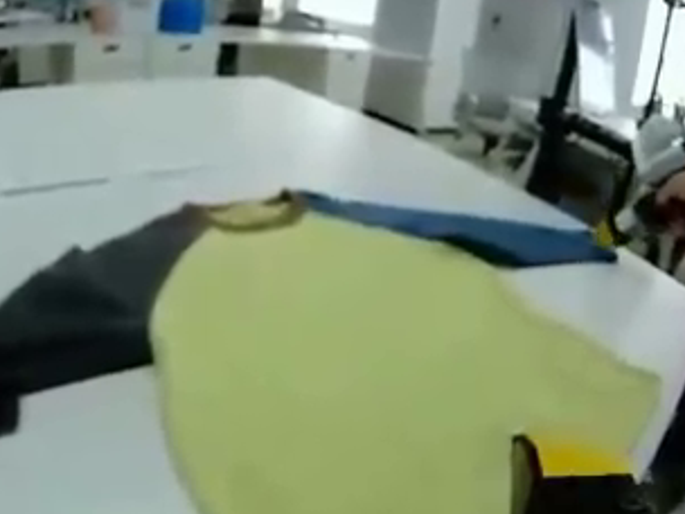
The distance from point [188, 497] to the thin grey strip at [59, 185] is 0.407 metres.
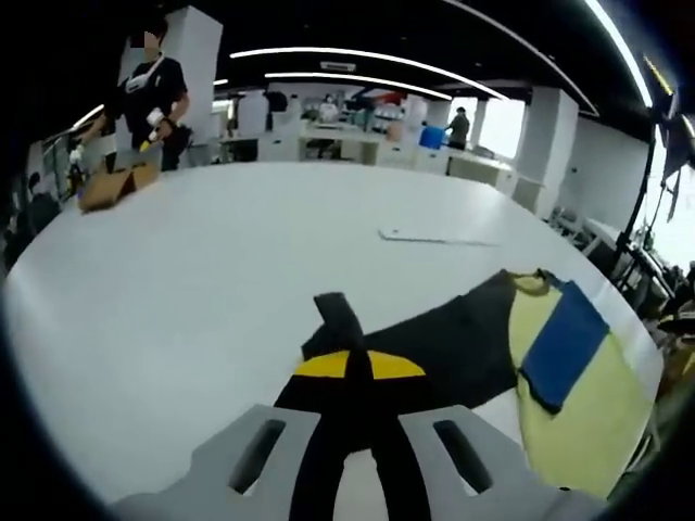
The distance from the thin pale strip at [428, 237] to the grey sleeve at [456, 347] is 0.256 metres.
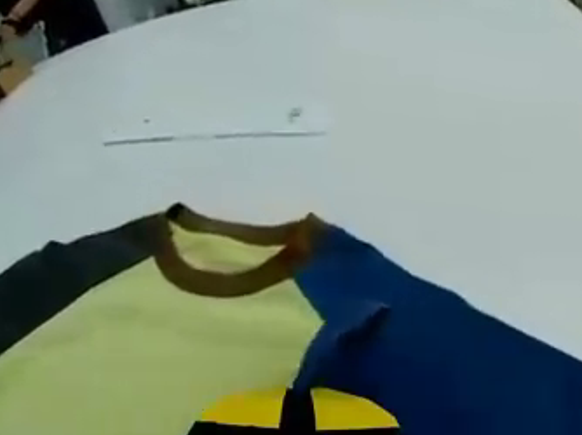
The distance from the blue sleeve at [466, 397] to point [9, 103] is 1.205 metres.
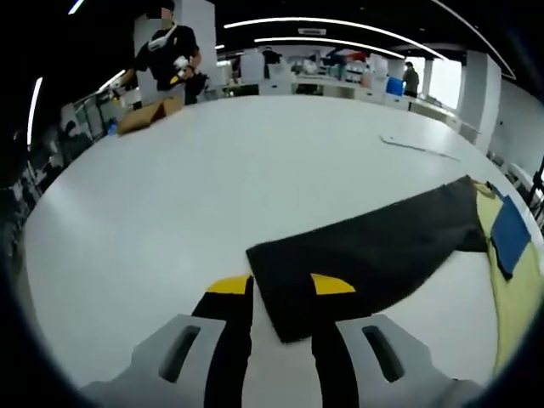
The distance from point [333, 181] to the dark grey sleeve at [374, 255] is 0.119 metres.
